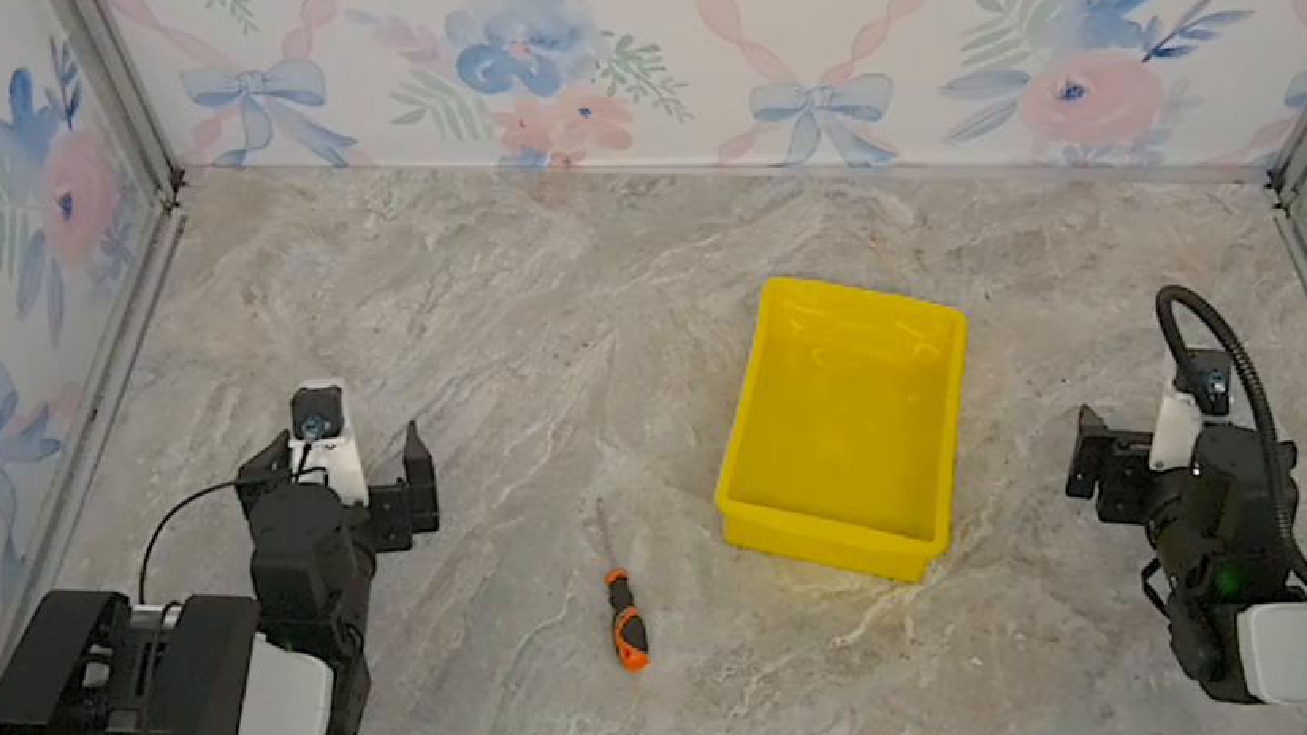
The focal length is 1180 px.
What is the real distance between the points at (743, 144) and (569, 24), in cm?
23.5
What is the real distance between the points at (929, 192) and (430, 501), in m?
0.61
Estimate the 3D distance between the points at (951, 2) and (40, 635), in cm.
90.8
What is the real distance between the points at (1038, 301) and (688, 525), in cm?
40.9
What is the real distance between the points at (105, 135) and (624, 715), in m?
0.76
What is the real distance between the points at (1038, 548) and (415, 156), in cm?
72.4
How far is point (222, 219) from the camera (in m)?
1.19
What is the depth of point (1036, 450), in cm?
102.1
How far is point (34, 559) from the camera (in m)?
1.01
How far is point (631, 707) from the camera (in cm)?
88.7
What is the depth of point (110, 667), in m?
0.53
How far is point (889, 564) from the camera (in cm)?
93.5
